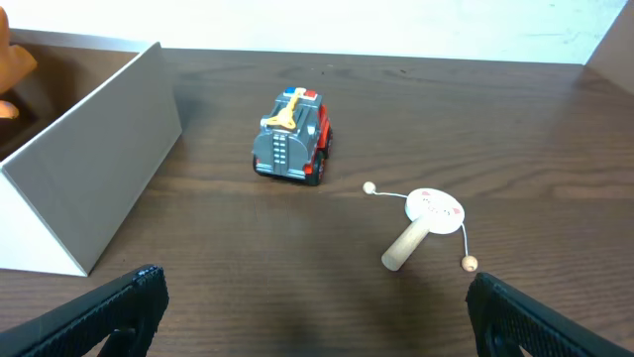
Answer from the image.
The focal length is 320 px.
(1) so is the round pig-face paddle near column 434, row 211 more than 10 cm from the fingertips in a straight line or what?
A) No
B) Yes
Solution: B
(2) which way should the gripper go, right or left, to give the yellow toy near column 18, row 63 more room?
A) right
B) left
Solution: A
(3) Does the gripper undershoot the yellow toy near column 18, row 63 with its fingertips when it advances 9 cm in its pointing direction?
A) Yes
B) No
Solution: A
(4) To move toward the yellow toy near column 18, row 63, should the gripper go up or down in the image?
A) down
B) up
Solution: B
